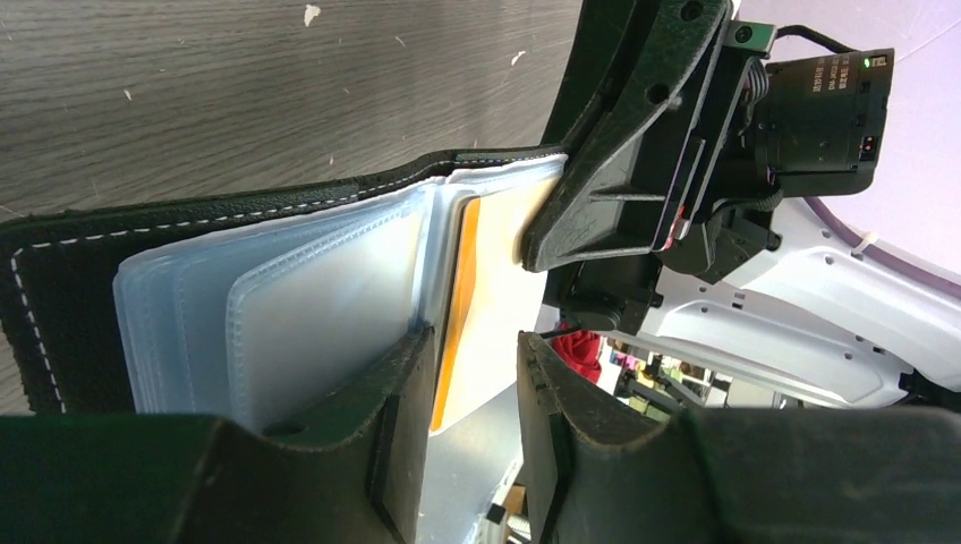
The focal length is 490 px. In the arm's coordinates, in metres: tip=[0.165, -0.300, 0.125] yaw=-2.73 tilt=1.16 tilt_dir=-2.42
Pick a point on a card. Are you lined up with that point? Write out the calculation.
Card: at (499, 282)
Going straight down, the gripper lands at: (211, 255)
Gap right in the picture ≈ 0.022 m
Gap up in the picture ≈ 0.005 m (measured parallel to the ground, though from here the point appears below the landing spot)
Picture right, in the arm's axes = (cos(yaw), sin(yaw)) = (cos(-2.73), sin(-2.73)) = (-0.916, -0.400)
Picture up, in the arm's axes = (-sin(yaw), cos(yaw)) = (0.400, -0.916)
Move = gap right × picture right + gap up × picture up = 0.022 × (-0.916, -0.400) + 0.005 × (0.400, -0.916) = (-0.018, -0.013) m
Target = tip + move = (0.165, -0.300) + (-0.018, -0.013) = (0.147, -0.313) m
Length of the move = √((-0.018)² + (-0.013)²) = 0.022 m
Lined up (within 0.02 m)? 0.022 ≥ 0.02, so no
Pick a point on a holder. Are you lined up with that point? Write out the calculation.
Holder: at (227, 215)
Going straight down, the gripper lands at: (211, 255)
Gap right in the picture ≈ -0.047 m (measured parallel to the ground, though from here the point appears right of the landing spot)
Gap up in the picture ≈ 0.055 m
Picture right, in the arm's axes = (cos(yaw), sin(yaw)) = (cos(-2.73), sin(-2.73)) = (-0.916, -0.400)
Picture up, in the arm's axes = (-sin(yaw), cos(yaw)) = (0.400, -0.916)
Move = gap right × picture right + gap up × picture up = -0.047 × (-0.916, -0.400) + 0.055 × (0.400, -0.916) = (0.065, -0.032) m
Target = tip + move = (0.165, -0.300) + (0.065, -0.032) = (0.230, -0.332) m
Length of the move = √(0.065² + (-0.032)²) = 0.072 m
Lined up (within 0.02 m)? 0.072 ≥ 0.02, so no
